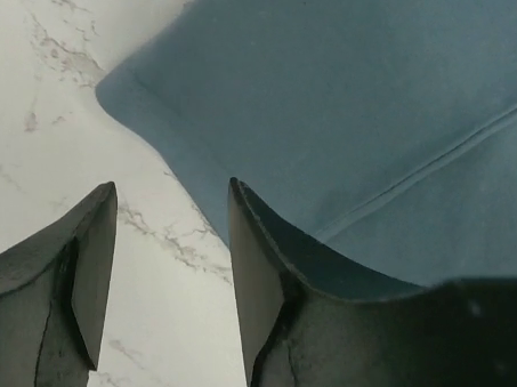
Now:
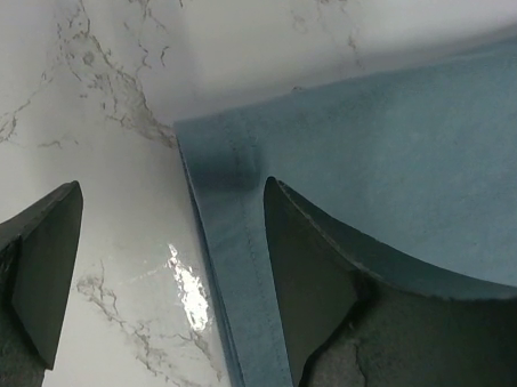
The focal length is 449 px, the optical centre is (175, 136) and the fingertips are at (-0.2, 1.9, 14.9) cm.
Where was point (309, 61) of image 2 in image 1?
out of view
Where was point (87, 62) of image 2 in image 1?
[54, 56]
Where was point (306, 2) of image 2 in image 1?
out of view
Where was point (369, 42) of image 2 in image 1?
out of view
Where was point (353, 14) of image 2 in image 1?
out of view
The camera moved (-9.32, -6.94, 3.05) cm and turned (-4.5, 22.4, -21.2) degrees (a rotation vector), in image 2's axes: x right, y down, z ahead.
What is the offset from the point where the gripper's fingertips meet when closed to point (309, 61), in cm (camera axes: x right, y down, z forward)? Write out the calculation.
Same point in image 1: out of view, so can't triangulate
Estimated depth ~ 16.3 cm
Right of the camera = (x - centre x) * depth / focal length = (309 - 175) * 16.3 / 449 = 4.9 cm
Down from the camera = (y - centre y) * depth / focal length = (61 - 136) * 16.3 / 449 = -2.7 cm
From the fingertips = (right, down, depth) - fingertips = (4.9, -2.7, 16.3) - (-0.2, 1.9, 14.9) = (5.1, -4.6, 1.4) cm
Between the fingers? no
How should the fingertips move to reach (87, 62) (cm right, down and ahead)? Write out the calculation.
Same point in image 1: (54, 56)
Lens distortion: small
Without the rotation = (54, 56) rotated by (4.5, -22.4, 21.2) degrees = (-113, -85)
Parallax in x = -113 - 87 = -200 px
Pixels from centre = -113 - 175 = -288 px
Depth = (focal length * move right - pixels from centre * move ahead) / parallax = (449 * (-9.32) - (-288) * 3.05) / (-200) = (-4184.68 - (-878.4)) / (-200) = -3306.28 / (-200) = 16.5 cm
Right of the camera = (x - centre x) * depth / focal length = (87 - 175) * 16.5 / 449 = -3.2 cm
Down from the camera = (y - centre y) * depth / focal length = (62 - 136) * 16.5 / 449 = -2.7 cm
From the fingertips = (right, down, depth) - fingertips = (-3.2, -2.7, 16.5) - (-0.2, 1.9, 14.9) = (-3.0, -4.6, 1.6) cm
Between the fingers? no
